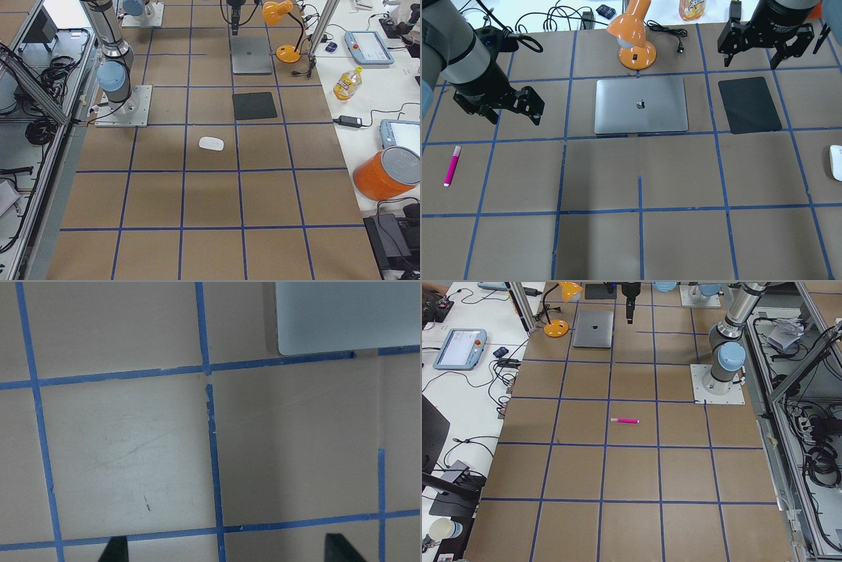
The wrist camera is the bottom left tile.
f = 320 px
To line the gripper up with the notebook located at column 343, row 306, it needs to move 18 cm right.
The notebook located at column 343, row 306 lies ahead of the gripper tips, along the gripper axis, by 29 cm.
